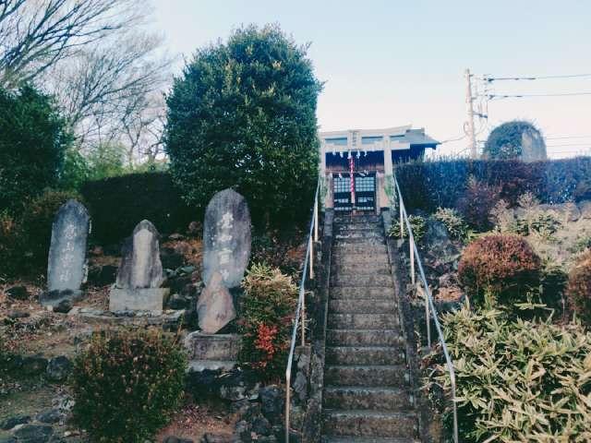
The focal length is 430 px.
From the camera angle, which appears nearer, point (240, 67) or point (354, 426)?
point (354, 426)

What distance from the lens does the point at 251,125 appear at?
9414 mm

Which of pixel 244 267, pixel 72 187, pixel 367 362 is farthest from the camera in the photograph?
pixel 72 187

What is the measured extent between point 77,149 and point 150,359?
447 inches

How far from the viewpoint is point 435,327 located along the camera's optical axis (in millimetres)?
6301

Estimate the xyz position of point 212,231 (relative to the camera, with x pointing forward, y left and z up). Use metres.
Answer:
(8.44, 1.62, -0.19)

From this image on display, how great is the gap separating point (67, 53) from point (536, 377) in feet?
56.9

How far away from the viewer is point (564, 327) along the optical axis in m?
5.49

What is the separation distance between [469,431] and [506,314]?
2.15 metres

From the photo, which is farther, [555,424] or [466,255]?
[466,255]

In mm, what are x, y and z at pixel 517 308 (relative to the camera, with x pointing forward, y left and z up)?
(6242, -3220, -1265)

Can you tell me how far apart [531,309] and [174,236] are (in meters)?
7.80

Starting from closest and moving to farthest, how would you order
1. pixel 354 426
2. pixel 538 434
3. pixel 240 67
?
1. pixel 538 434
2. pixel 354 426
3. pixel 240 67

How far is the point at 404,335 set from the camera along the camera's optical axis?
6090 mm

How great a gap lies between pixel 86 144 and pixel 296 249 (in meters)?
13.9

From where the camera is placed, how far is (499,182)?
10.1 metres

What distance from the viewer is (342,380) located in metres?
5.62

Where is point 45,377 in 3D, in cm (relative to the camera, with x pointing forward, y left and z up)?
(634, 368, -230)

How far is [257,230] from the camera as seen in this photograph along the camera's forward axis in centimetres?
1024

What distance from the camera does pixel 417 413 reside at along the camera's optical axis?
496 centimetres

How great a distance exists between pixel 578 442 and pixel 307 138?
7634 millimetres

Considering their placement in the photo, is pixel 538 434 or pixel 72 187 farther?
pixel 72 187

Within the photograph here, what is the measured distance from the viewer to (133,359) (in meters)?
4.73
